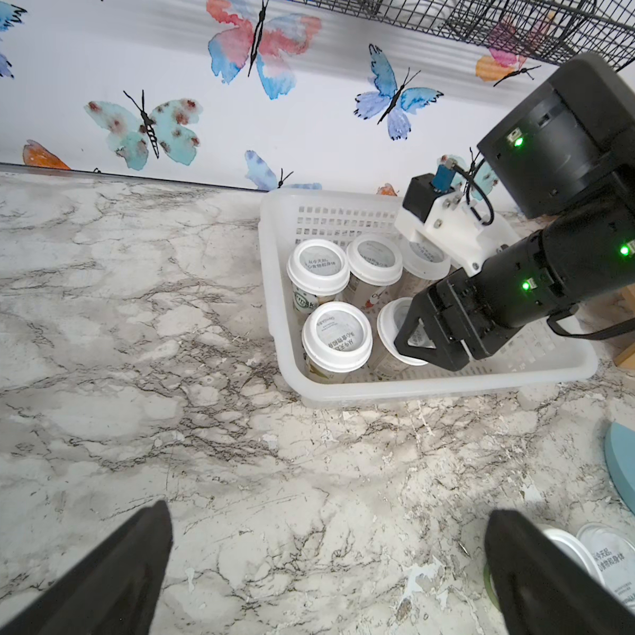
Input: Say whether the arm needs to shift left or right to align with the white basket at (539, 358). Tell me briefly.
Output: Looks like right.
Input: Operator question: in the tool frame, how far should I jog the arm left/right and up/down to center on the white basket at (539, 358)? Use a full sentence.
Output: Move the gripper 245 mm to the right and 130 mm down.
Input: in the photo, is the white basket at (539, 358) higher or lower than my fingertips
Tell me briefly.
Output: The white basket at (539, 358) is higher in the photo.
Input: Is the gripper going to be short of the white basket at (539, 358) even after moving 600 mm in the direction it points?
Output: No
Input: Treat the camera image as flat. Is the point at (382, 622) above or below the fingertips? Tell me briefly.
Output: In the camera image, the point at (382, 622) is below the fingertips.
